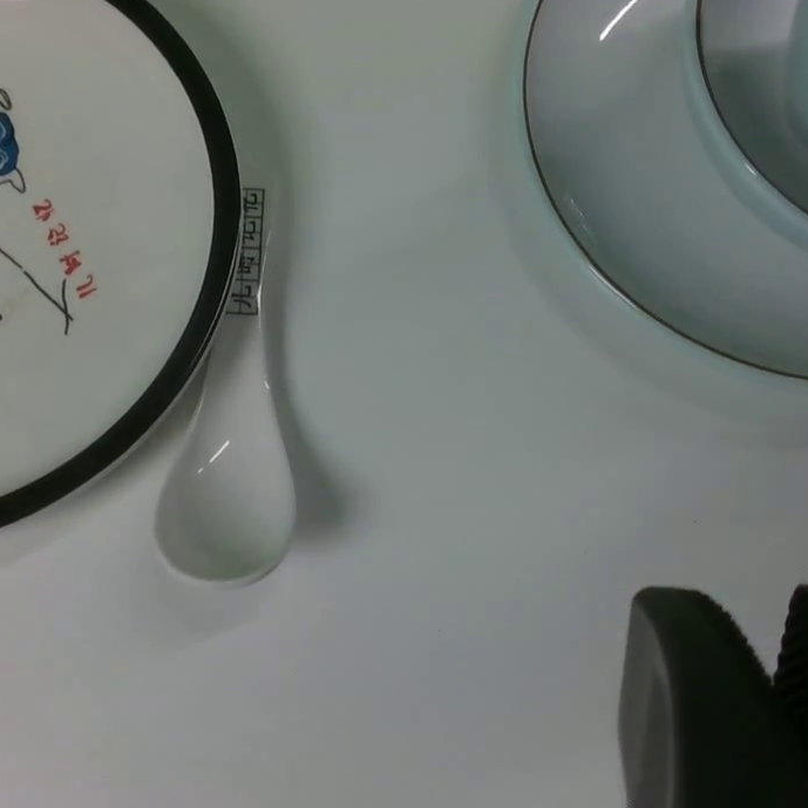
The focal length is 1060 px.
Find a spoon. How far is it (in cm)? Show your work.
Location: (223, 528)
Edge pixels: (216, 583), (258, 289)
Apparent size = sqrt((258 - 216)**2 + (583 - 289)**2) = 297 px
Physical size ~ 8.6 cm
Depth = focal length * physical size / apparent size = 1060 * 8.6 / 297 = 30.7 cm
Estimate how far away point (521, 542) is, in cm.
29.8
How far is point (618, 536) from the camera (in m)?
0.299
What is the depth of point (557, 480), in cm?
30.3
